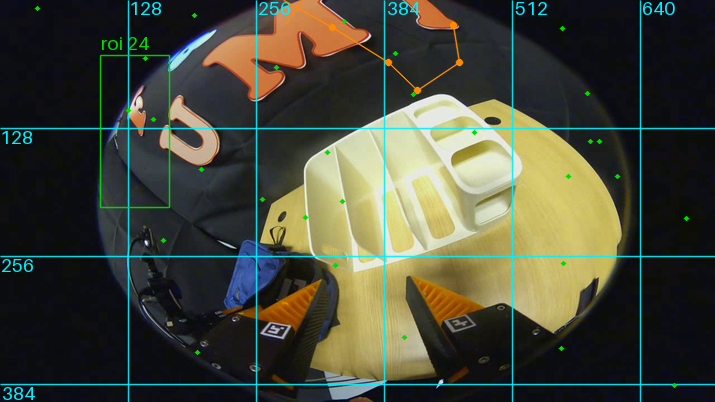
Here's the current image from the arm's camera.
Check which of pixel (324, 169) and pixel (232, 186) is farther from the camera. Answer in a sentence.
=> Of pixel (324, 169) and pixel (232, 186), the one sitting further away is pixel (232, 186).
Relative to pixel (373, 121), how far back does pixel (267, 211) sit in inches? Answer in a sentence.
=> The additional distance from the camera to pixel (267, 211), beyond pixel (373, 121), is 20.8 inches.
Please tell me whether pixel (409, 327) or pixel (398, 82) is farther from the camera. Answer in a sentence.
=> Out of pixel (409, 327) and pixel (398, 82), the one further from the camera is pixel (398, 82).
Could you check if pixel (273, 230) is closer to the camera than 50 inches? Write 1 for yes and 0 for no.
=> 1
